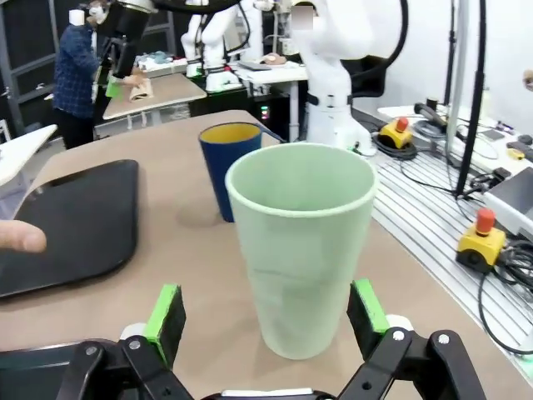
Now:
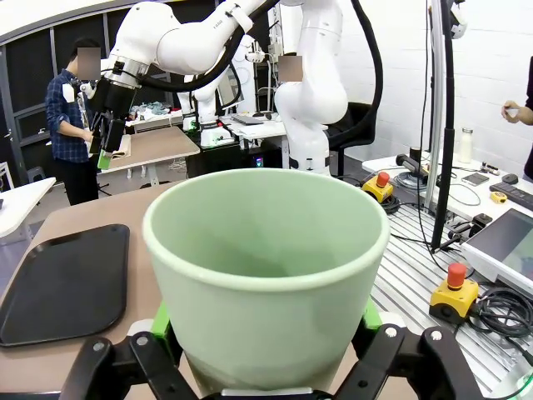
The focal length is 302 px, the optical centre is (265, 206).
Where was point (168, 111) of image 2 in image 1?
[171, 60]
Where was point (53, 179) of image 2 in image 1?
[54, 126]
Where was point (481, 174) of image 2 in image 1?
[497, 131]
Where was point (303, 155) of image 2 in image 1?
[324, 91]
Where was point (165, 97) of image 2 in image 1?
[167, 46]
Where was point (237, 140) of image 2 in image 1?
[244, 85]
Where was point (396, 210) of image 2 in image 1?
[413, 157]
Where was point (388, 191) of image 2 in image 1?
[407, 136]
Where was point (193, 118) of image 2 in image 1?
[198, 65]
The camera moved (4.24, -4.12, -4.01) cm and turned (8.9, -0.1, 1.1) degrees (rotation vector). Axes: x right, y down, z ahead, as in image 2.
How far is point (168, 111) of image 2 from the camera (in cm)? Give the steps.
Match in image 1: (171, 60)
Lens distortion: too large to triangulate
Estimated depth ≈ 376.8 cm
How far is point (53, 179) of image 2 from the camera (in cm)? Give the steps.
Match in image 1: (54, 126)
Lens distortion: too large to triangulate
Estimated depth ≈ 117.0 cm
